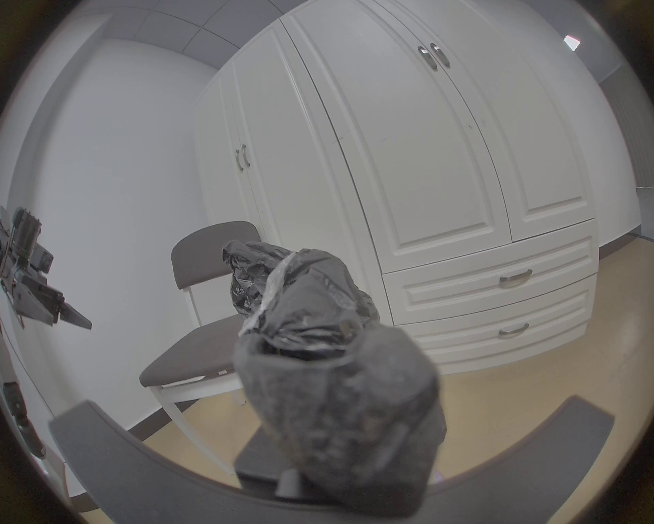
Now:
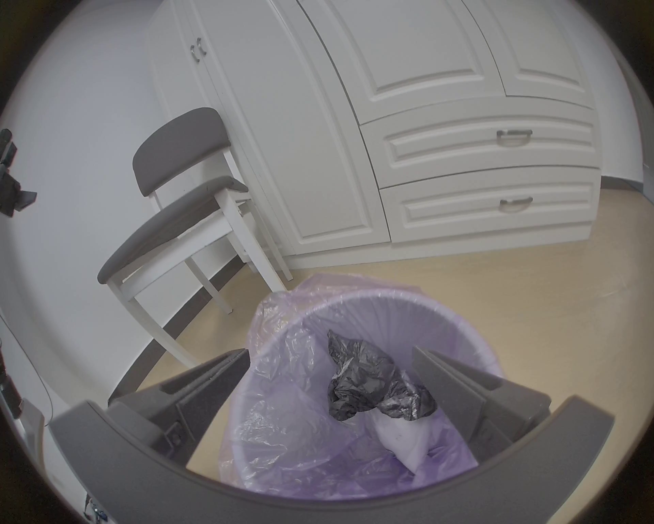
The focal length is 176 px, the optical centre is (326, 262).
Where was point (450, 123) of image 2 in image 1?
[460, 275]
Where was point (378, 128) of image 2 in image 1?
[398, 278]
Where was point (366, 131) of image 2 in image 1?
[387, 279]
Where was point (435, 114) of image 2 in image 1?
[448, 268]
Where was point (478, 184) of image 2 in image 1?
[481, 321]
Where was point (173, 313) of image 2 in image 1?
hidden
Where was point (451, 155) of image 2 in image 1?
[459, 301]
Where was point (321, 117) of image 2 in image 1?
[349, 261]
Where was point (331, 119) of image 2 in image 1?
[358, 265]
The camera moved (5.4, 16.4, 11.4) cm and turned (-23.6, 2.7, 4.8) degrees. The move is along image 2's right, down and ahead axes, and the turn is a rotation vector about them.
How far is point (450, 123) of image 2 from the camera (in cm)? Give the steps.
Same point in image 1: (460, 275)
Lens distortion: too large to triangulate
Depth ≈ 30.1 cm
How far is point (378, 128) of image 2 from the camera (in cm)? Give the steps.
Same point in image 1: (398, 278)
Lens distortion: too large to triangulate
Depth ≈ 37.8 cm
